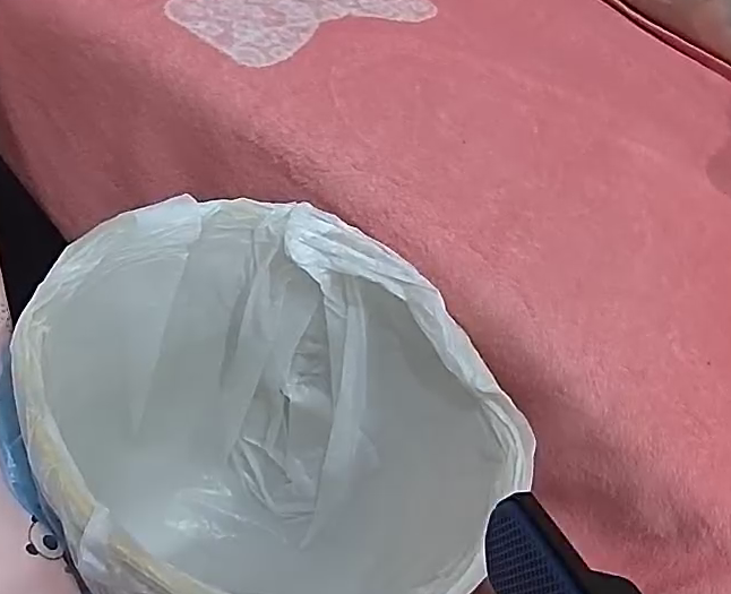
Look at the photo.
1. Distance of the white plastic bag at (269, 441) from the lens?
49.0 cm
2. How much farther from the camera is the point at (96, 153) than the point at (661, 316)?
8.6 cm
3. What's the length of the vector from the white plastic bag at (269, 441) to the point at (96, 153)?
26.1 cm
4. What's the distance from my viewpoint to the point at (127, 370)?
40.6 cm
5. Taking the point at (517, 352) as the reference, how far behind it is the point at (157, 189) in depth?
10.7 cm
